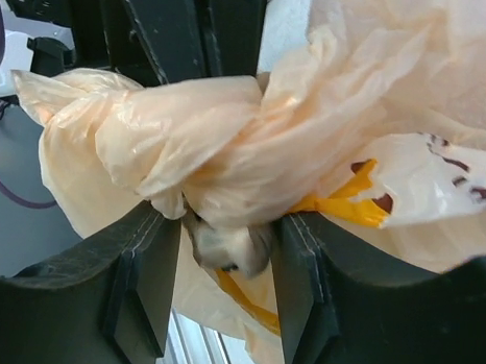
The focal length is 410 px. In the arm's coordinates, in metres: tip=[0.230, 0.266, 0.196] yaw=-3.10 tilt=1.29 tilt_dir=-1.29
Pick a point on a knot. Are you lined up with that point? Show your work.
Knot: pixel (205, 127)
Going straight down, the gripper lands at: (393, 231)
Offset right in the picture ≈ 0.032 m (measured parallel to the ground, though from here the point appears left of the landing spot)
Offset up in the picture ≈ 0.004 m
Picture right, in the arm's axes = (cos(yaw), sin(yaw)) = (cos(-3.10), sin(-3.10)) = (-0.999, -0.042)
Picture up, in the arm's axes = (-sin(yaw), cos(yaw)) = (0.042, -0.999)
Move = offset right × picture right + offset up × picture up = 0.032 × (-0.999, -0.042) + 0.004 × (0.042, -0.999) = (-0.032, -0.005) m
New position = tip + move = (0.230, 0.266) + (-0.032, -0.005) = (0.198, 0.261) m
Distance to move = √((-0.032)² + (-0.005)²) = 0.032 m
Lined up (within 0.02 m)? 0.032 ≥ 0.02, so no
